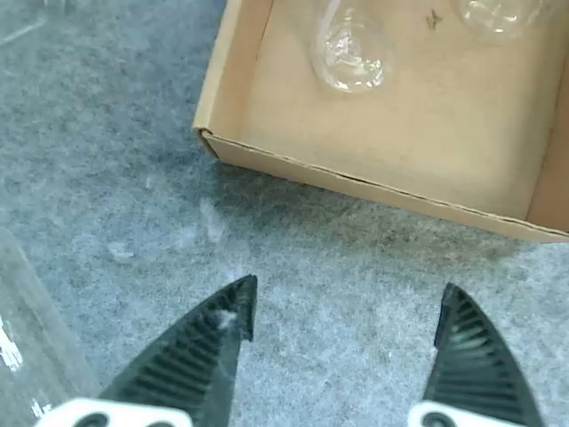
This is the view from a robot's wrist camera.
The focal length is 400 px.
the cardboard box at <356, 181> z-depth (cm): 14.4
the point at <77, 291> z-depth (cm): 17.8
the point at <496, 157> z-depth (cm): 18.1
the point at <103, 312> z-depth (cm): 17.7
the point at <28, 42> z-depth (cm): 19.2
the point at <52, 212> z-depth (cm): 18.2
